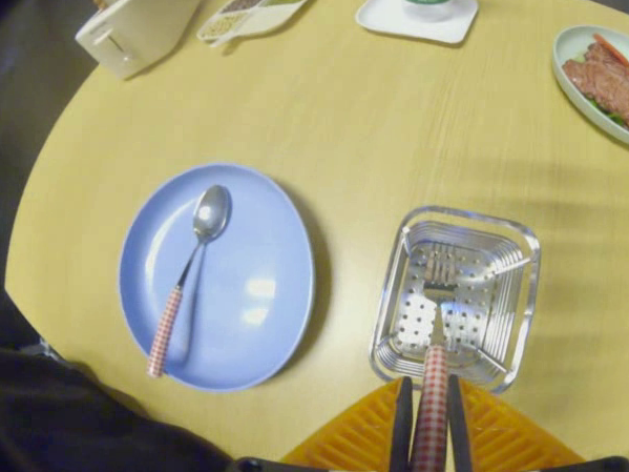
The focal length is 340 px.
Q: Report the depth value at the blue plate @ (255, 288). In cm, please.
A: 29.4 cm
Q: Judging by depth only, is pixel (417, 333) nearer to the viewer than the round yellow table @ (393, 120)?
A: yes
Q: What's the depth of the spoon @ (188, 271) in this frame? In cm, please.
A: 31.6 cm
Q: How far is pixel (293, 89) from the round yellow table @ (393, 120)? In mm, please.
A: 124 mm
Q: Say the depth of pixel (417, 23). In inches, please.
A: 12.8 in
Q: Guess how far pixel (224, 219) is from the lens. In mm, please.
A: 314 mm
